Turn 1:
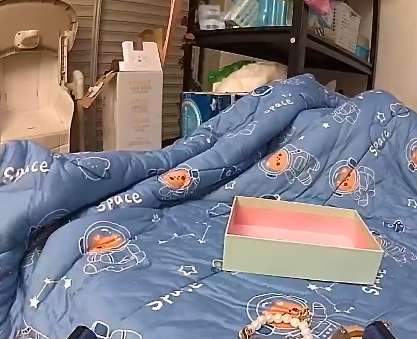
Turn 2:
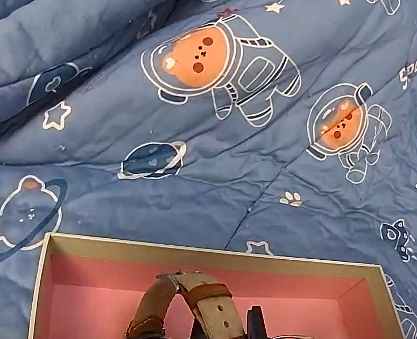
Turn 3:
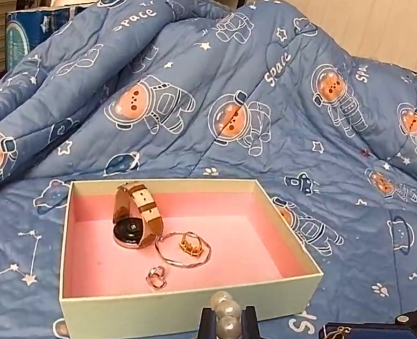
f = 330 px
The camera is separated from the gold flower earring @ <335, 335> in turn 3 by 5.9 inches.
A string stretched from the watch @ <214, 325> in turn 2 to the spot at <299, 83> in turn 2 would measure 8.0 inches.
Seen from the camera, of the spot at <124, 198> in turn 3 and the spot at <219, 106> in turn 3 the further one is the spot at <219, 106> in turn 3.
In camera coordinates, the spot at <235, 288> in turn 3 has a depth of 8.5 inches.
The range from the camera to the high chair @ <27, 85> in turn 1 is 51.7 inches.
